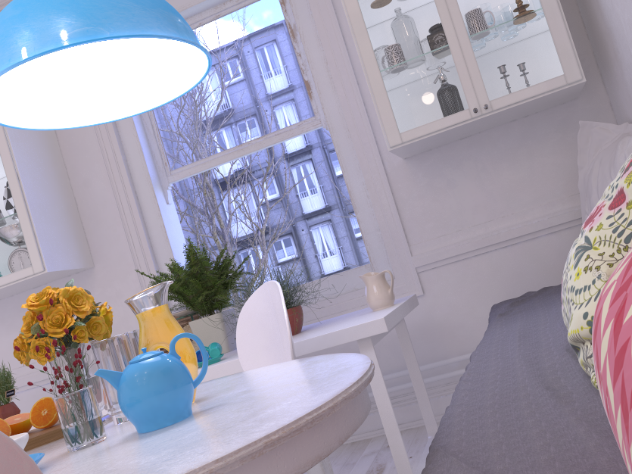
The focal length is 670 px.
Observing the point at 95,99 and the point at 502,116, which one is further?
the point at 502,116

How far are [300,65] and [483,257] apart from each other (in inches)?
53.6

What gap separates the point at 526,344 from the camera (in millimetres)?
1715

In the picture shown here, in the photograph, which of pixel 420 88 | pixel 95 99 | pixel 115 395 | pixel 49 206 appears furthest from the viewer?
pixel 49 206

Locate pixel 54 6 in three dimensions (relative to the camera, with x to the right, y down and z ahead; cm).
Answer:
(-55, -49, 144)

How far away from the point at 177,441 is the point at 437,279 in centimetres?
230

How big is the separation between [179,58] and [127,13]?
38 centimetres

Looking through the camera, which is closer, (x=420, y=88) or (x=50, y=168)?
(x=420, y=88)

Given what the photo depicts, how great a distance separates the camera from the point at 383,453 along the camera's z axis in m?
2.89

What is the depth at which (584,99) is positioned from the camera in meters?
2.97

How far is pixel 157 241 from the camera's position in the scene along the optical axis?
3.65m

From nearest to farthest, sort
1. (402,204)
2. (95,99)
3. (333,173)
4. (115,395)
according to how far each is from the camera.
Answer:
(115,395), (95,99), (402,204), (333,173)

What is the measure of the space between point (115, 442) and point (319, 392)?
0.41 metres

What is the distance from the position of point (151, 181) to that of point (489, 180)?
1779 millimetres

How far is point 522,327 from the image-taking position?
78.2 inches

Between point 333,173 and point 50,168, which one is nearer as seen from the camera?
point 50,168

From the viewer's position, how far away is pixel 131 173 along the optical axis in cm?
368

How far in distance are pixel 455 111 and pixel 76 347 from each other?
72.0 inches

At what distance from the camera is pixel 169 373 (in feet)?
3.99

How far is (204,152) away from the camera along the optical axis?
12.1 feet

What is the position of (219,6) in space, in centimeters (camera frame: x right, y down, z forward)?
(-52, -123, 361)

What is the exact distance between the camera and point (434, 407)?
3184 millimetres

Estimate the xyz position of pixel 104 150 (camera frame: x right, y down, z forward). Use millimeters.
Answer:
(-1150, -470, 3672)
